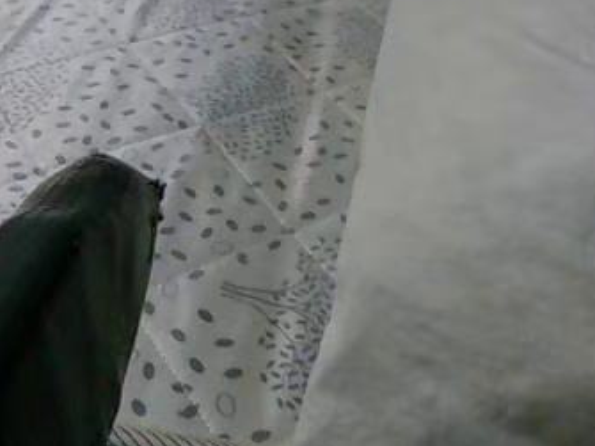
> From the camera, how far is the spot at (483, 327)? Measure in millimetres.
258 mm
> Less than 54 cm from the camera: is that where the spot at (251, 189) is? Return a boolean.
True
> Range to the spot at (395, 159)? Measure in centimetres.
30.5 cm
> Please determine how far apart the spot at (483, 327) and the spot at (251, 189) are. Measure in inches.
7.8 in
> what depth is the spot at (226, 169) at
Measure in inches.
17.0 in
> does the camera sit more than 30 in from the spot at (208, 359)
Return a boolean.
False
